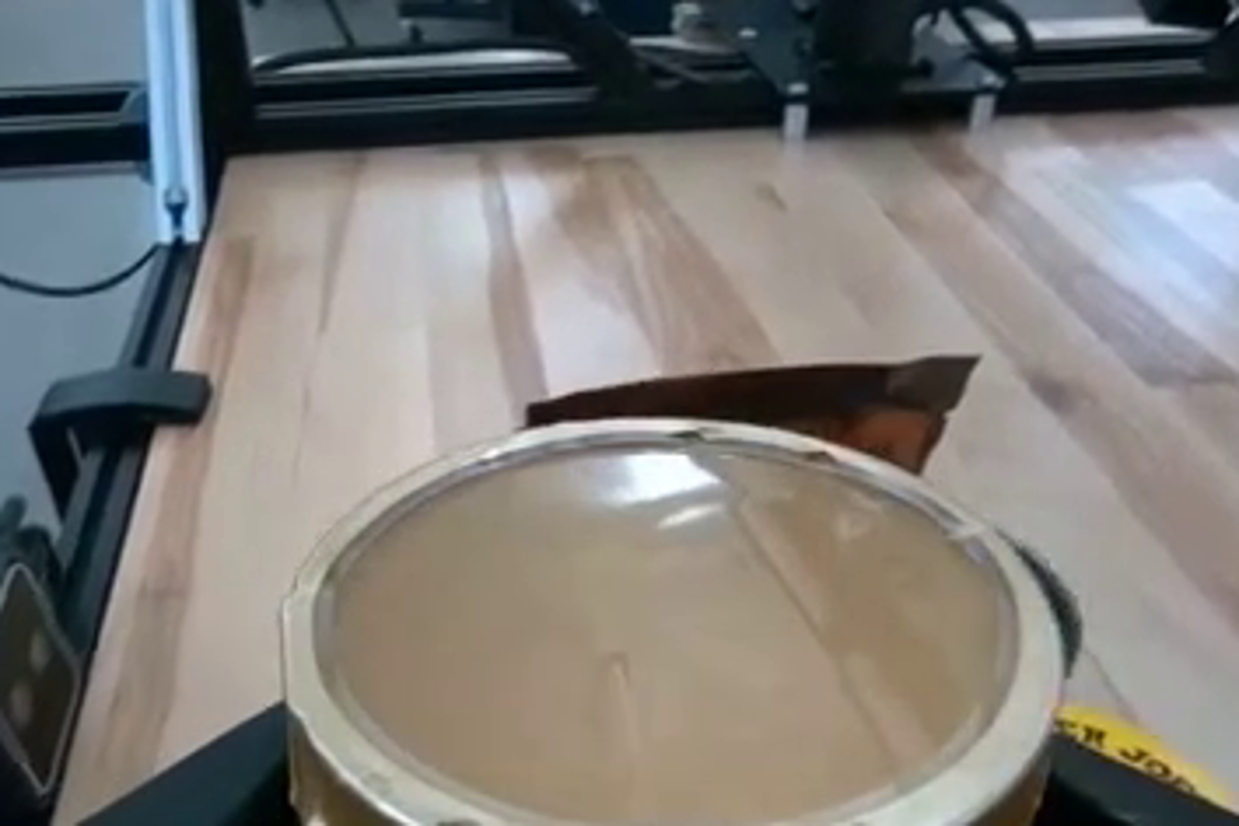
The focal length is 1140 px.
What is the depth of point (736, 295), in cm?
48.2
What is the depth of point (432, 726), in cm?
8.3
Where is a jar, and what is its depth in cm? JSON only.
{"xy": [673, 796], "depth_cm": 7.9}
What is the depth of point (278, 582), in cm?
34.1
